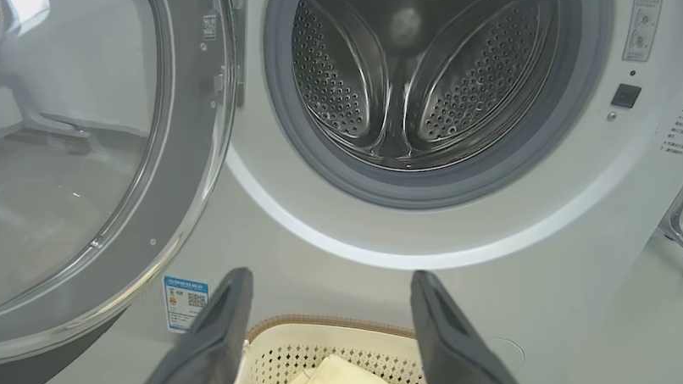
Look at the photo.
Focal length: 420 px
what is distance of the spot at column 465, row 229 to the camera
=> About 49.2 centimeters
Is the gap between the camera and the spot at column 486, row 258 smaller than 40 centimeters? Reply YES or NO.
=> NO
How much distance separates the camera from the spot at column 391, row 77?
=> About 45.6 centimeters
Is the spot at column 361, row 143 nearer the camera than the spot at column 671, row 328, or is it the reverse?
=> The spot at column 361, row 143
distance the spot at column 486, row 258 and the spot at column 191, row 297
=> About 38.7 centimeters
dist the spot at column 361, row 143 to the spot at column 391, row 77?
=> About 7.7 centimeters
